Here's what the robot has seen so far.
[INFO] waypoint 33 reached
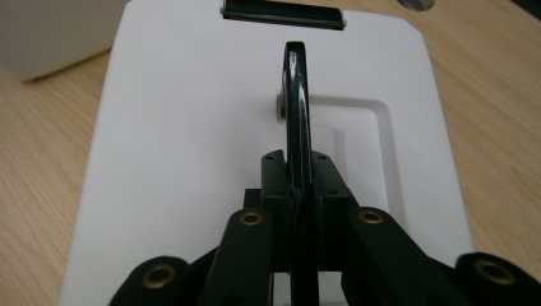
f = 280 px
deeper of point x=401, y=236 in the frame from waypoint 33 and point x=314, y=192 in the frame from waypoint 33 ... Point x=314, y=192 in the frame from waypoint 33
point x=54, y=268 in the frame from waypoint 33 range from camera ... 6.5 in
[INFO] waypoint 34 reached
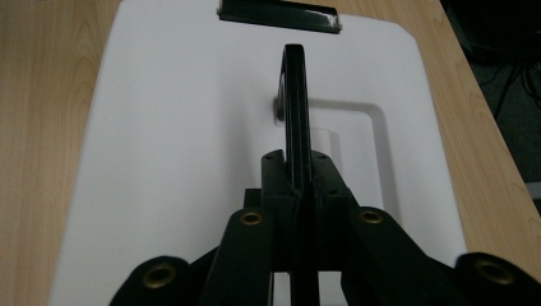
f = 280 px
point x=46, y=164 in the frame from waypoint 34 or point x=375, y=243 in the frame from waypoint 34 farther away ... Point x=46, y=164 in the frame from waypoint 34
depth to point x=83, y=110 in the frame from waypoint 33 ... 8.0 in
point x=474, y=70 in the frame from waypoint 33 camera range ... 10.4 in
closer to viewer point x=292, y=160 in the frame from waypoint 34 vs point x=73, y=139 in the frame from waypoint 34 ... Point x=292, y=160 in the frame from waypoint 34
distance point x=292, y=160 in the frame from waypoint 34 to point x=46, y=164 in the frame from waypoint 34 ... 10.1 in
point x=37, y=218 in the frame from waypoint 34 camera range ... 9.1 in
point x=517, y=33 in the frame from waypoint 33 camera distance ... 11.4 in
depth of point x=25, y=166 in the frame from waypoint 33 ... 7.3 in
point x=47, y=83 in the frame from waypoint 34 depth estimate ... 10.6 in
